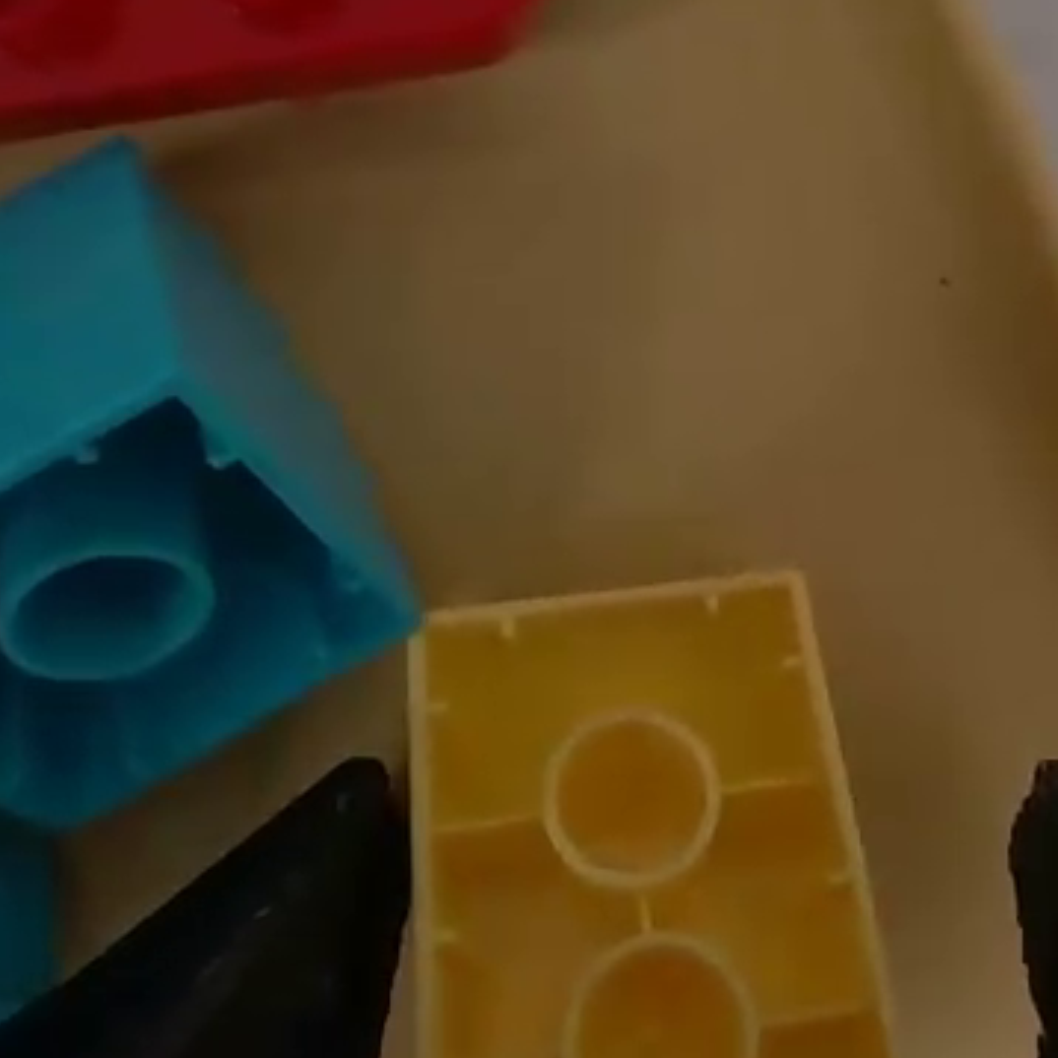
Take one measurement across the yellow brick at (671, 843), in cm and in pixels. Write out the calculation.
True span ~ 3.2 cm
Endpoints: (417, 851), (854, 838)
Apparent span = sqrt((854 - 417)**2 + (851 - 838)**2) = 437 px
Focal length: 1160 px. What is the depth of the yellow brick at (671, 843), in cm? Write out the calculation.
Distance from the camera = focal length * true span / apparent span = 1160 * 3.2 / 437 = 8.5 cm
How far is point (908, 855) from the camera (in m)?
0.106
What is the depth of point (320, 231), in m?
0.099
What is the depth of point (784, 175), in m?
0.102
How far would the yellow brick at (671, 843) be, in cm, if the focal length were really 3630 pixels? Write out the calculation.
Distance from the camera = focal length * true span / apparent span = 3630 * 3.2 / 437 = 26.6 cm
